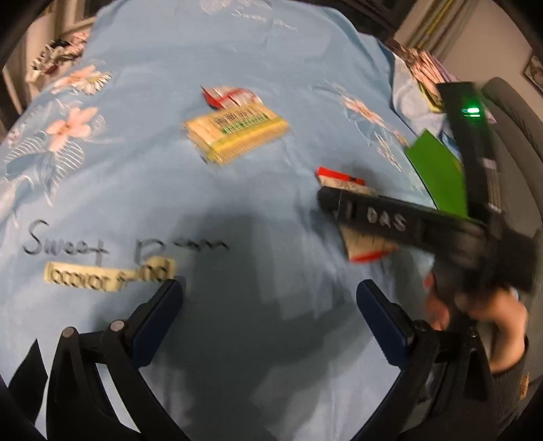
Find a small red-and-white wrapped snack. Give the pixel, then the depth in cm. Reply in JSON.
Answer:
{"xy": [231, 97], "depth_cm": 21.5}

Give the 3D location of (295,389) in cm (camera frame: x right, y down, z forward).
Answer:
(1.4, 10.0, 9.4)

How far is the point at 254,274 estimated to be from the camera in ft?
0.42

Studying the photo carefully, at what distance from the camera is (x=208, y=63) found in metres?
0.28

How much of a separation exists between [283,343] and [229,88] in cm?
27.9

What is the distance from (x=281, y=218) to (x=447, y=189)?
0.30 metres

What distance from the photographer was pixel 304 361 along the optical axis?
106mm

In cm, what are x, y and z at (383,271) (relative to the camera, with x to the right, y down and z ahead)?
(9.9, 4.4, 16.3)

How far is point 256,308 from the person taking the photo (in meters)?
0.12

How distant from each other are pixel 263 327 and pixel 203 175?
121mm

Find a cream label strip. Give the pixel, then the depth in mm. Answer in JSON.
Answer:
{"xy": [110, 275], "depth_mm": 96}

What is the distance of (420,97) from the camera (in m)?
0.49

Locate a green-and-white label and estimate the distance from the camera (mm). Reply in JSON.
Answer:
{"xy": [244, 120], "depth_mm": 192}

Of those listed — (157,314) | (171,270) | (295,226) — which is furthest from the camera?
(295,226)

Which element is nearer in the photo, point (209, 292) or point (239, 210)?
point (209, 292)

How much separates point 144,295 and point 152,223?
5.0cm

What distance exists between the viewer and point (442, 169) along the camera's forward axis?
0.834 feet

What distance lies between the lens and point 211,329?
0.336 feet

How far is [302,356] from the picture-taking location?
4.25 inches

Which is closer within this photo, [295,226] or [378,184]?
[295,226]
